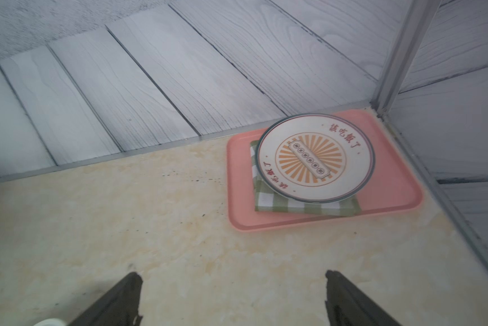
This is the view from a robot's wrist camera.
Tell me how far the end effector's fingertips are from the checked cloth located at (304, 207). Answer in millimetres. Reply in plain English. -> The distance separating the checked cloth located at (304, 207) from the fingertips is 225 millimetres.
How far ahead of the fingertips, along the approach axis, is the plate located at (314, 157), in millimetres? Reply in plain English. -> In the pointing direction, the distance still to close between the jaws and the plate located at (314, 157) is 243 millimetres.
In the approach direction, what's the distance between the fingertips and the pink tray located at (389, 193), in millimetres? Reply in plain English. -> The gripper's remaining advance to be level with the pink tray located at (389, 193) is 191 millimetres.
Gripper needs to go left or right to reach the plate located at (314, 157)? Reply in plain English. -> Compared with the jaws, the plate located at (314, 157) is off to the right.
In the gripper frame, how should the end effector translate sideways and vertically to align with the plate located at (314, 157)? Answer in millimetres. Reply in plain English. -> In gripper coordinates, pointing the fingers straight at the plate located at (314, 157) calls for a shift of 138 millimetres right and 46 millimetres down.
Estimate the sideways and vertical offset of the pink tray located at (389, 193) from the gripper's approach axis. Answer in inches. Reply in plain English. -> To center the pink tray located at (389, 193) on the tool axis, the gripper moves 10 inches right and 3 inches down.
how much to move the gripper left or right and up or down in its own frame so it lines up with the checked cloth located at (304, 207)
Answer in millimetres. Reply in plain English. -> To line the gripper up with the checked cloth located at (304, 207) in its own frame, it should move 105 millimetres right and 94 millimetres down.
